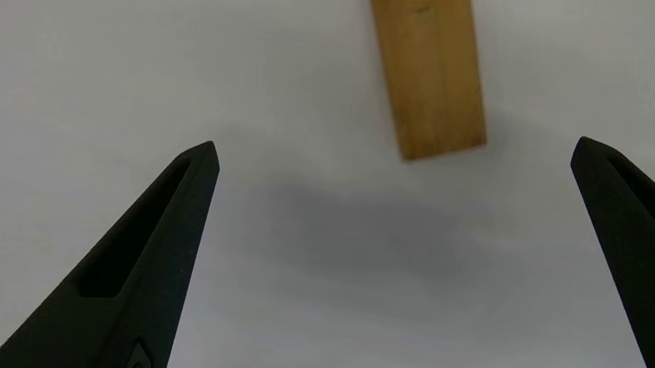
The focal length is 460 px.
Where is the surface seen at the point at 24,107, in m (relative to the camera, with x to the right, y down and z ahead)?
(-0.116, -0.030, 0.182)

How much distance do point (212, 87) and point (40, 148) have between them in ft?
0.243

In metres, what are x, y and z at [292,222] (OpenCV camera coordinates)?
(-0.014, 0.016, 0.195)

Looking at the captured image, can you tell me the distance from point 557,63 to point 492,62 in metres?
0.026

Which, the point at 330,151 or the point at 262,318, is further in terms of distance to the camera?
the point at 262,318

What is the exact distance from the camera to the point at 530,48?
0.171 meters

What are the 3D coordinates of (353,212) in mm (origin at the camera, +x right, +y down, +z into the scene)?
(11, 12, 193)

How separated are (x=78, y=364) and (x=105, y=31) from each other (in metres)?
0.141

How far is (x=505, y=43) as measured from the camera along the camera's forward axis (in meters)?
0.170

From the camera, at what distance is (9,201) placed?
7.66 inches

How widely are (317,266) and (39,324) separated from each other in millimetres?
135

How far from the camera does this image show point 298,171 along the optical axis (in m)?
0.188

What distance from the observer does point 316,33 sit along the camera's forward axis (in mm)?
170

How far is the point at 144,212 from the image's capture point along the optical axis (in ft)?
0.325

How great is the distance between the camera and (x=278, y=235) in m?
0.198

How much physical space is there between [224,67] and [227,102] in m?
0.013

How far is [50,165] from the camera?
0.621 feet

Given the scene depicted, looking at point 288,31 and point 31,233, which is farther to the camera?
point 31,233

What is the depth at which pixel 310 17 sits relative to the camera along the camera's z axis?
16.9cm
